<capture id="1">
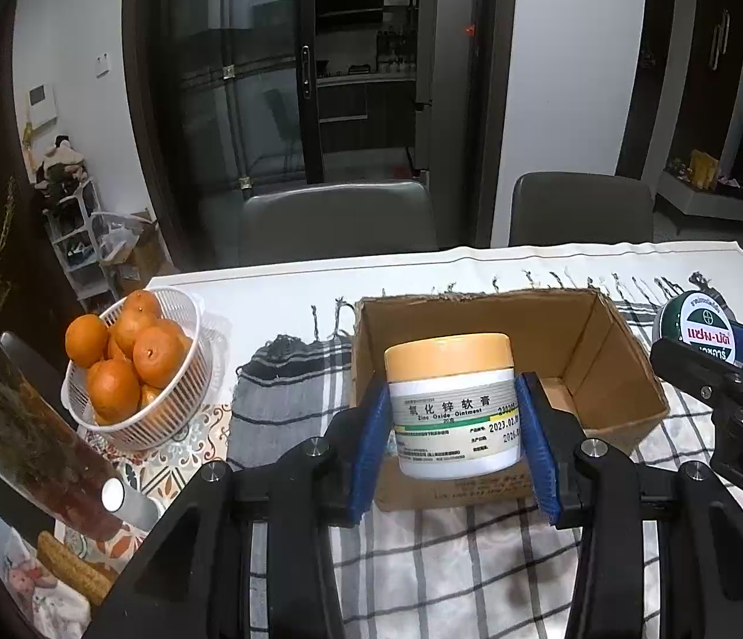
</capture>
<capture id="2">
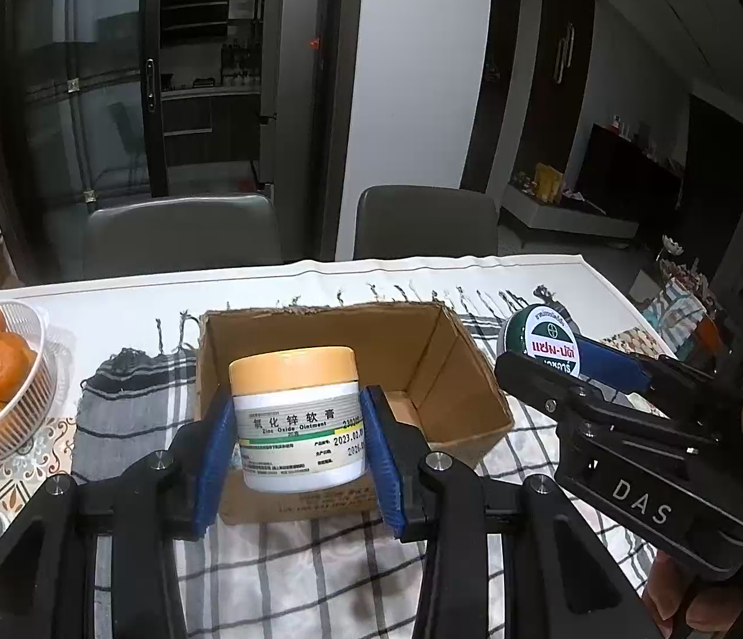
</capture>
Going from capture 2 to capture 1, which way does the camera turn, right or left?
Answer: left
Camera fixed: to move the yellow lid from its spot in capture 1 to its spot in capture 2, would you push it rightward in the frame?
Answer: no
